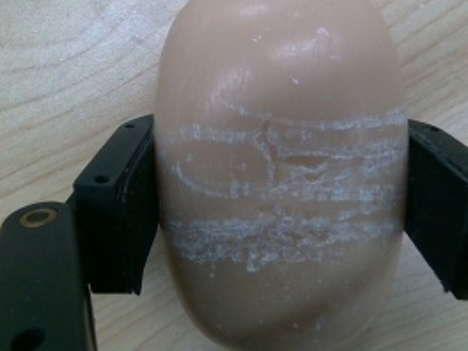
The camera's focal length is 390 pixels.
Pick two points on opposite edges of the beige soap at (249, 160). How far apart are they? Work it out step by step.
Physical span ≈ 4.7 cm
Opposite edges: (158, 160), (405, 160)
Span in the image = 405 − 158 = 247 px
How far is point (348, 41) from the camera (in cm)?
6.8
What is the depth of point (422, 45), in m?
0.10
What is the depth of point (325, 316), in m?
0.07
